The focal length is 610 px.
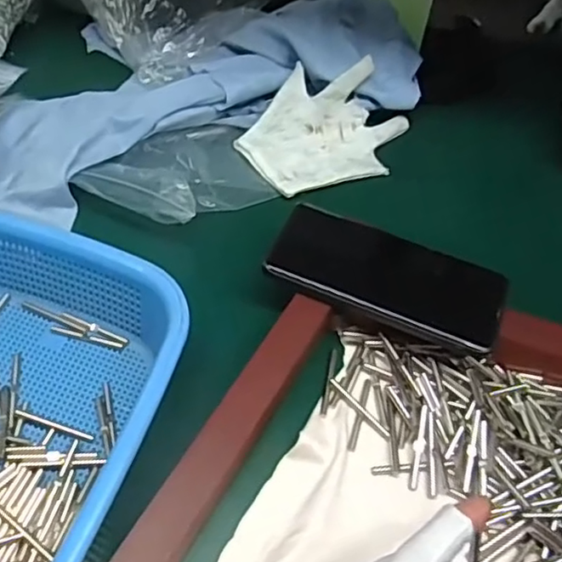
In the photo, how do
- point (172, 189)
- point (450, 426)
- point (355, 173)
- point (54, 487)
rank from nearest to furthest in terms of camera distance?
point (54, 487), point (450, 426), point (172, 189), point (355, 173)

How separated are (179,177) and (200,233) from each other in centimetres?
5.6

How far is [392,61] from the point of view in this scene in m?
0.57

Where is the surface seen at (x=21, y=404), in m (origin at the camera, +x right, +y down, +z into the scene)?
(-0.171, 0.081, 0.388)

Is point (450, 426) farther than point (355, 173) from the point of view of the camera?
No

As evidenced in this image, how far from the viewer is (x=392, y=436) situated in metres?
0.40

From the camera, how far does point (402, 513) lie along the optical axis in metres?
0.38

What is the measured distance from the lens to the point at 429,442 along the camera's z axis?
398 mm

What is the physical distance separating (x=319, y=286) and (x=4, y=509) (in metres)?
0.24

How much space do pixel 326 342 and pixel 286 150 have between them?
0.20 m

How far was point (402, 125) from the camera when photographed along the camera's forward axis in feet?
1.90

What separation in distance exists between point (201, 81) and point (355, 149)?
0.15 m

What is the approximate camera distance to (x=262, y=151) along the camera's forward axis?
54.2 cm

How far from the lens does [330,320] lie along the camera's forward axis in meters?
0.45

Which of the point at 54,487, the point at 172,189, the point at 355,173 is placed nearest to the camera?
the point at 54,487

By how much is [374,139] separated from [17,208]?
0.32m

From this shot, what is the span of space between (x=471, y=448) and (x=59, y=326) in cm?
29.0

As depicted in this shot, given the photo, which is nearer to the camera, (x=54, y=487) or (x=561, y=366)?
(x=54, y=487)

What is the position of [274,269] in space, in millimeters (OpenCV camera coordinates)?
(-6, -8, 421)

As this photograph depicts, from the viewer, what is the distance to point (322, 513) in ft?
1.21

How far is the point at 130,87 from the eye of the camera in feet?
1.94

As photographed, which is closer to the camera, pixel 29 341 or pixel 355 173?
pixel 29 341

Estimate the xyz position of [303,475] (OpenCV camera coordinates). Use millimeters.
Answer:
(13, 121, 382)
